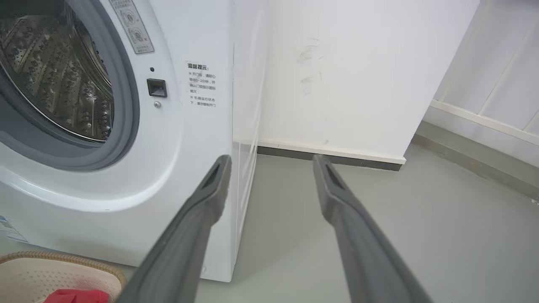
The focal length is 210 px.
### 7 centimetres wide hole, the small printed label located at 203,81 pass or not
Yes

### Tell me the actual length of the small printed label located at 203,81. Answer in centimeters.
4.7

